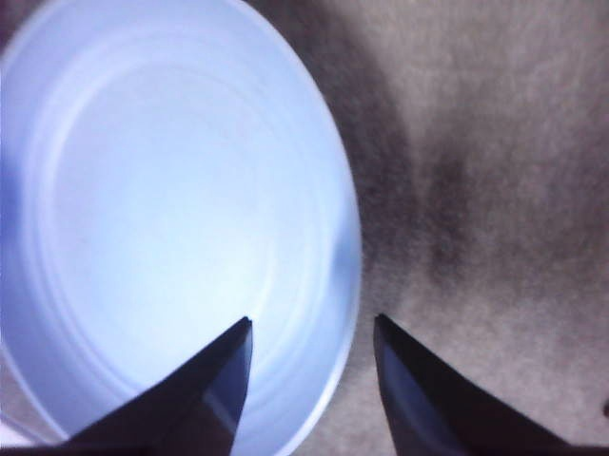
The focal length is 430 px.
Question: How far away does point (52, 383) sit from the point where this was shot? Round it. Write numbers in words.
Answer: Twenty centimetres

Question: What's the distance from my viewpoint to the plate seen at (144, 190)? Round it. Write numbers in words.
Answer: Nineteen centimetres

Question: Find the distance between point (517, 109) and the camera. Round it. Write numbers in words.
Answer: Thirteen centimetres

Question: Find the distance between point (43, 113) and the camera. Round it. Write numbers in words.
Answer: Twenty centimetres

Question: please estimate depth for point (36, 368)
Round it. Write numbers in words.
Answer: Twenty-one centimetres

